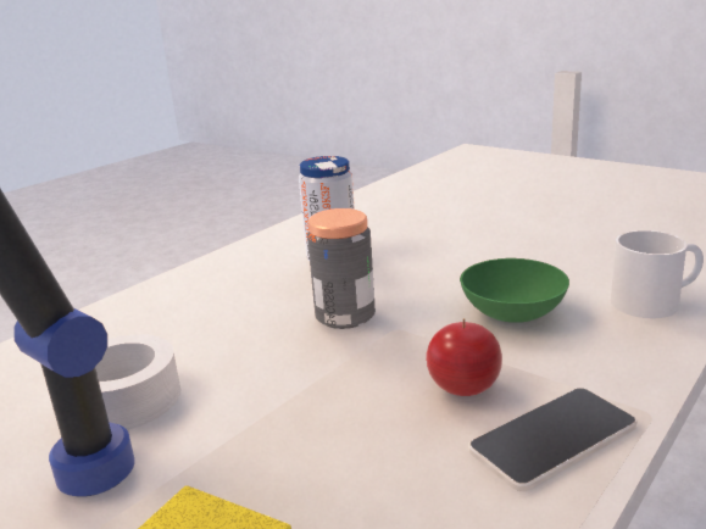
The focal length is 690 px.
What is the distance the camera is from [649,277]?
815mm

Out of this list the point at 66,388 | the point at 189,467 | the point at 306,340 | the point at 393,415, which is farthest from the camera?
the point at 306,340

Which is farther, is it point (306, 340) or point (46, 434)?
point (306, 340)

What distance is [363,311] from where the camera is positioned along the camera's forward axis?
860 mm

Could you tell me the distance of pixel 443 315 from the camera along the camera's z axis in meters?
0.88

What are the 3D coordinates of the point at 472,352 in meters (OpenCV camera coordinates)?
(0.118, 0.087, 0.676)

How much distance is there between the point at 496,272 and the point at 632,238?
17.8 cm

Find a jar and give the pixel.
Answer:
(342,267)

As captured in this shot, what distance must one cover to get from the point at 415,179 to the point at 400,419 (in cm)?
82.4

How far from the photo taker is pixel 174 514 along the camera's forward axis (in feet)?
1.79

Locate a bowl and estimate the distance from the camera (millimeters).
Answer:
[513,288], 913 millimeters

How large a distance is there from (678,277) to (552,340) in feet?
0.58

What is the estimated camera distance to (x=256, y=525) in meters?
0.53

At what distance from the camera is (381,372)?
0.77m

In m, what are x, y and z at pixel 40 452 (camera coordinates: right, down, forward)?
(-0.300, 0.181, 0.683)

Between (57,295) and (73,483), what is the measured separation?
17.0 centimetres

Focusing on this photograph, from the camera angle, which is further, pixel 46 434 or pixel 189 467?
pixel 46 434

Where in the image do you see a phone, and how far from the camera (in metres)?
(551, 438), 0.629 metres

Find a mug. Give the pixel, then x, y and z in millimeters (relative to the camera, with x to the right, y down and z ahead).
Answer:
(651, 273), at (358, 11, 812)

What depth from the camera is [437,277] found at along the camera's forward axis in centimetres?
98.7

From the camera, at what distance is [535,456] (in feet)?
2.00
